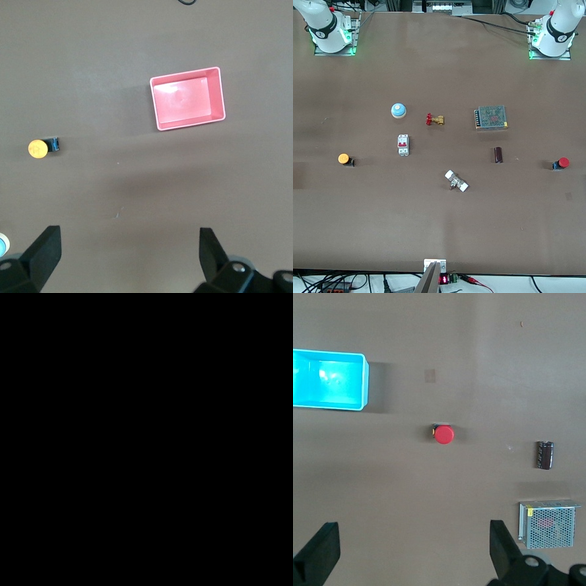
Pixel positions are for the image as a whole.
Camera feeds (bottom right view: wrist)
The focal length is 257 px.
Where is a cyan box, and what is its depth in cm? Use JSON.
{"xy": [326, 380], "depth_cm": 56.0}
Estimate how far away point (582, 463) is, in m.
0.60
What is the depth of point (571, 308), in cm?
55.8
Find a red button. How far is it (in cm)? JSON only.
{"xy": [443, 433], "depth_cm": 51.0}
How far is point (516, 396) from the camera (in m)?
0.58
